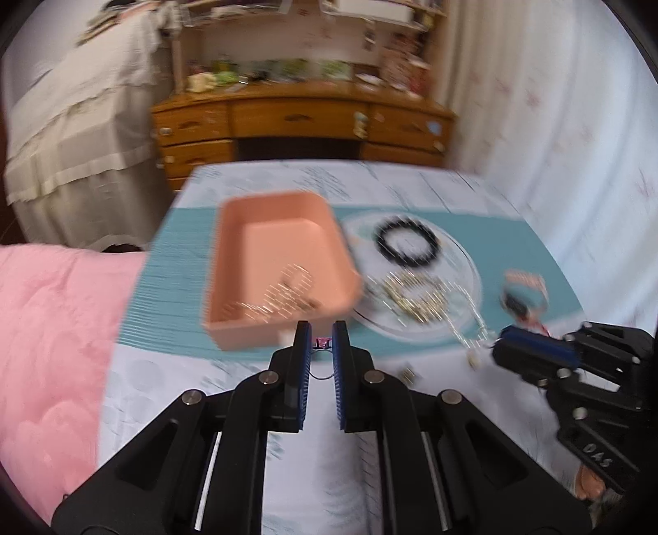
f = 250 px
### distance from camera to the pink box, in centimeters? Roughly is fine. Answer in a sentence. Not visible? Then just say "absent".
Its depth is about 28 cm.

